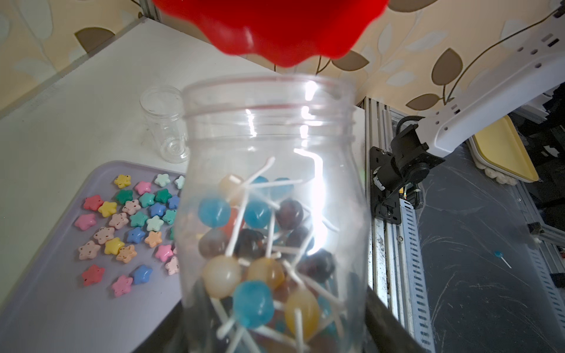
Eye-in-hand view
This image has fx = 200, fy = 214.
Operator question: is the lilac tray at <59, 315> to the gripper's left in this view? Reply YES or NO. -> YES
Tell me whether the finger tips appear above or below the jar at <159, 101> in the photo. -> The finger tips appear below the jar at <159, 101> in the photo.
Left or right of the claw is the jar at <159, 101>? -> My answer: left.
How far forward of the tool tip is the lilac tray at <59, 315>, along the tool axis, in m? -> 0.083 meters from the fingertips.
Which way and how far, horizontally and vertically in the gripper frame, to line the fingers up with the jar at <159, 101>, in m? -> Move 0.190 meters to the left and 0.047 meters up.
